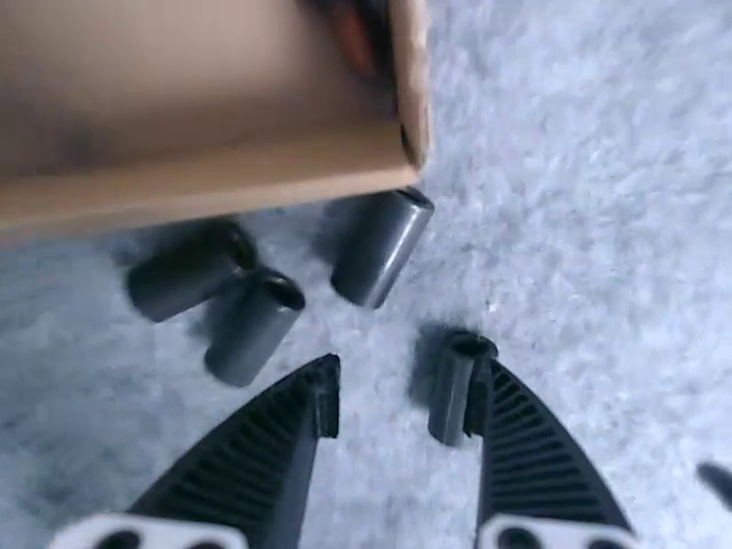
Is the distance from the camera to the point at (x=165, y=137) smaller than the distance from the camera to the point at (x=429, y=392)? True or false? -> true
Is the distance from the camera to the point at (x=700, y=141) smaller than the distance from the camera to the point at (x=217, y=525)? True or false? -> false
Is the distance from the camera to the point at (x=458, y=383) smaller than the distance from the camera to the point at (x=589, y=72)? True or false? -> false
